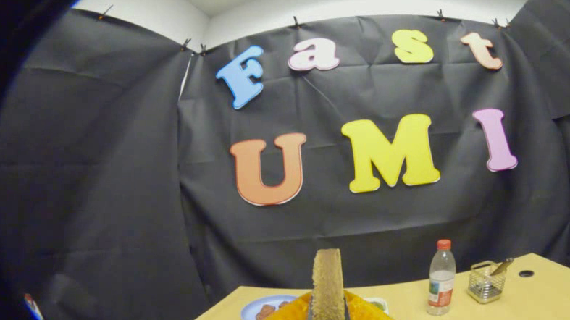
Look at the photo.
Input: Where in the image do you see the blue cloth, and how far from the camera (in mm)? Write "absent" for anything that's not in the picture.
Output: absent
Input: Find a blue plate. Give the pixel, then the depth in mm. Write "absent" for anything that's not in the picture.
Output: (x=250, y=313), 521 millimeters
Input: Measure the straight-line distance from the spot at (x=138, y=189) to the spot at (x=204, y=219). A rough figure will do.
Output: 330 millimeters
